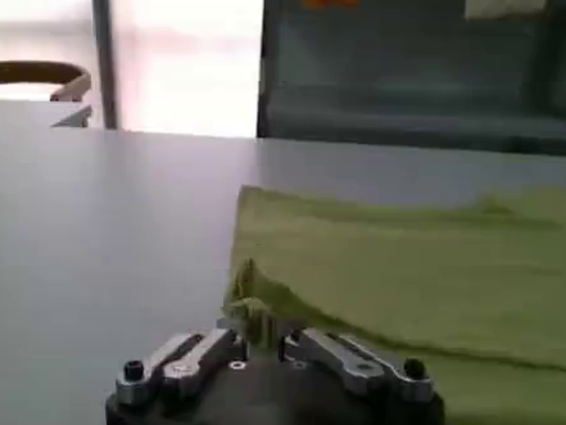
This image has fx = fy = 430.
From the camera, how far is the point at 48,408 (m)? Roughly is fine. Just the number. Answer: 0.21
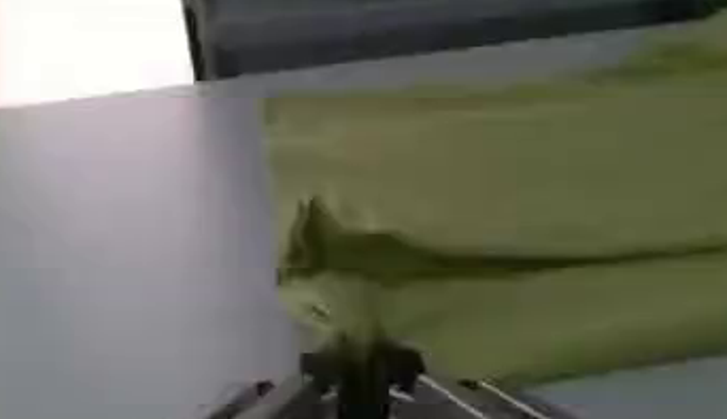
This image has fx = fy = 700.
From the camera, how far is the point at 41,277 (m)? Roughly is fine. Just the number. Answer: 0.30
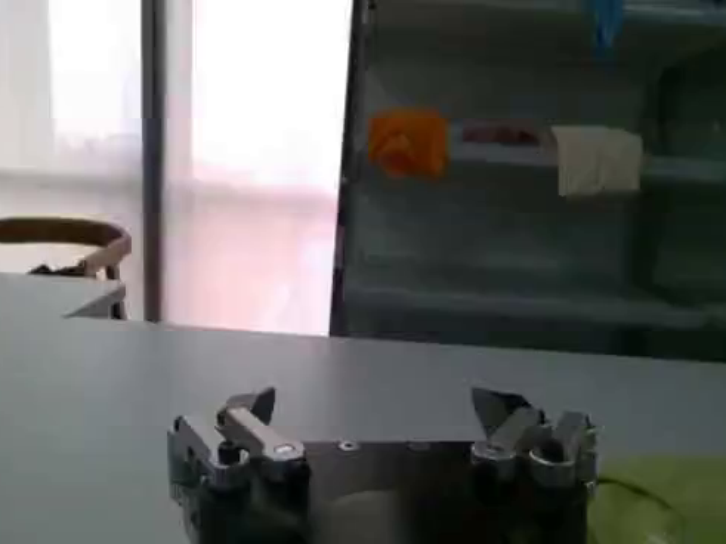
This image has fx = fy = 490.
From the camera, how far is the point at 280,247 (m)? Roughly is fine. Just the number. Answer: 1.77
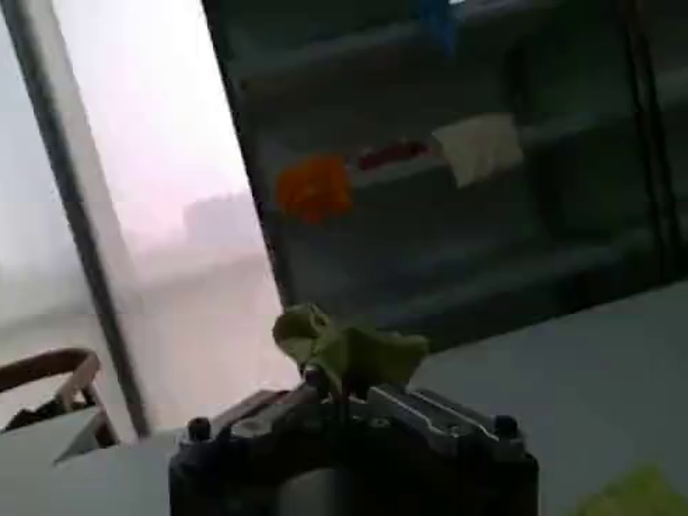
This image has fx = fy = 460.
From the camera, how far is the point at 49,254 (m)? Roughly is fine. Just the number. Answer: 1.69
